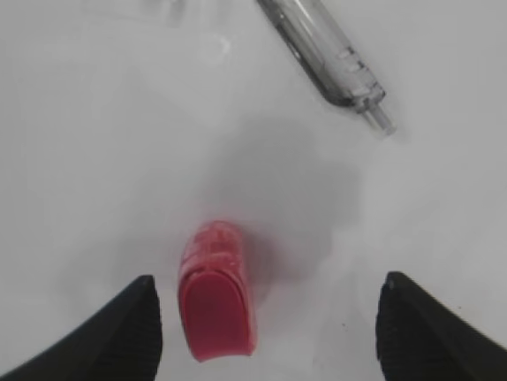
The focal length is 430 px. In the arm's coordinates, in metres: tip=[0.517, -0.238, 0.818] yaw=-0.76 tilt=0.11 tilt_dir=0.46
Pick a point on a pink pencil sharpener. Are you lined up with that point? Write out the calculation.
Pink pencil sharpener: at (217, 292)
Where the gripper would land: (262, 240)
Offset right in the image ≈ -0.014 m
Offset up in the image ≈ 0.000 m
Image right, in the arm's axes = (cos(yaw), sin(yaw)) = (cos(-0.76), sin(-0.76)) = (0.725, -0.689)
Image up, in the arm's axes = (-sin(yaw), cos(yaw)) = (0.689, 0.725)
Move = offset right × image right + offset up × image up = -0.014 × (0.725, -0.689) + 0.000 × (0.689, 0.725) = (-0.010, 0.010) m
Goal = tip + move = (0.517, -0.238) + (-0.010, 0.010) = (0.507, -0.228) m
Distance to move = √((-0.010)² + 0.010²) = 0.014 m
Lined up (within 0.02 m)? 0.014 < 0.02, so yes
